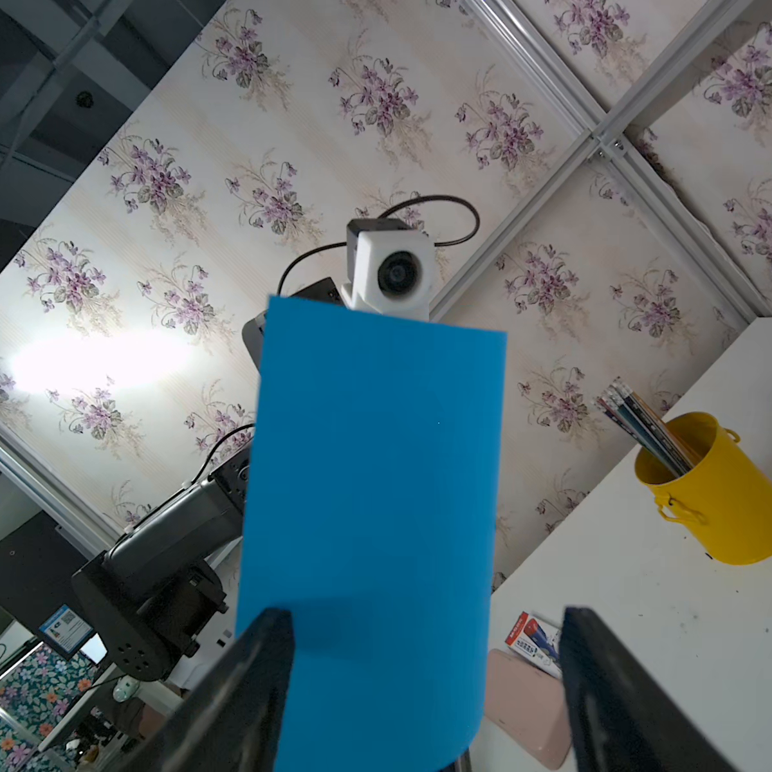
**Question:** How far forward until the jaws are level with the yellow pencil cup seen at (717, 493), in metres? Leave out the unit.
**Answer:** 0.262

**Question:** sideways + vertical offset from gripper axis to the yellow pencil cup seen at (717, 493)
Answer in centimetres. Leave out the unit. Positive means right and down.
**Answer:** (28.0, 18.1)

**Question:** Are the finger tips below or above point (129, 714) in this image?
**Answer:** above

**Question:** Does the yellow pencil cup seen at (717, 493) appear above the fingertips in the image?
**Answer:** yes

